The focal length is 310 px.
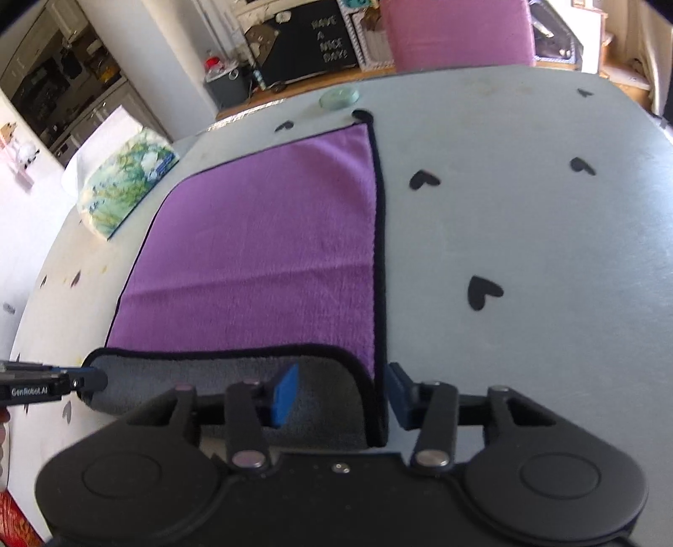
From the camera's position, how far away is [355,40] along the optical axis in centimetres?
133.4

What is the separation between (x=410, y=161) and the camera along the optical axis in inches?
10.60

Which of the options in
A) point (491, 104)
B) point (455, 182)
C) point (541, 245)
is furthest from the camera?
point (491, 104)

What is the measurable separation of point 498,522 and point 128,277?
39.4cm

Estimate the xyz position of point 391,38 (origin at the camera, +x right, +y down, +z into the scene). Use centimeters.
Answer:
(23.0, -122.5, 114.7)

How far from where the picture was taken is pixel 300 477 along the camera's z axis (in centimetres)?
5.2

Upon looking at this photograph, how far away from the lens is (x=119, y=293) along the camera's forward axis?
30.6 cm

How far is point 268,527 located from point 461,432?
138 mm

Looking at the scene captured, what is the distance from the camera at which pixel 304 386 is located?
0.572ft

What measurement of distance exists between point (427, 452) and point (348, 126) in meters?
0.340

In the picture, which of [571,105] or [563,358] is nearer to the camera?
[563,358]

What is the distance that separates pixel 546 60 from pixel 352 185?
203.7 centimetres

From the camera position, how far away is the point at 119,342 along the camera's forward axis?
0.258 m

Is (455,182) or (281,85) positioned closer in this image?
(455,182)

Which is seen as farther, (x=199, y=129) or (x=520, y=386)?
(x=199, y=129)

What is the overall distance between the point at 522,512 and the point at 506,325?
0.154 meters

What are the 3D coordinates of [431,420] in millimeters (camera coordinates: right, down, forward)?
(22, 32, 71)

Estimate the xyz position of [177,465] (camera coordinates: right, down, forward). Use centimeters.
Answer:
(-3.4, 3.5, 5.0)

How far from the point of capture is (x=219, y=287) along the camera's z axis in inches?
9.87

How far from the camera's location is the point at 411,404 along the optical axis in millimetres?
93

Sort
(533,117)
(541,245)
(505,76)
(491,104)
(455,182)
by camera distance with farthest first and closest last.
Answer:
(505,76), (491,104), (533,117), (455,182), (541,245)

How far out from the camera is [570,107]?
25.9cm

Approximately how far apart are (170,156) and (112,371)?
353 millimetres
